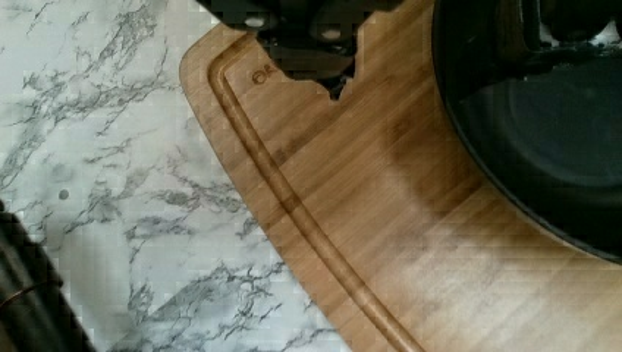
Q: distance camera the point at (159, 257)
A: Around 25.5 cm.
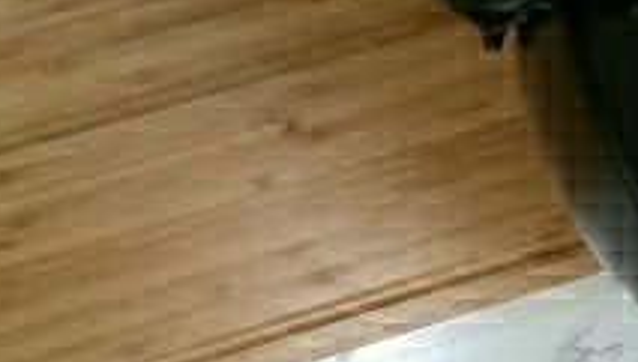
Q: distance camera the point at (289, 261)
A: Around 43.9 cm.
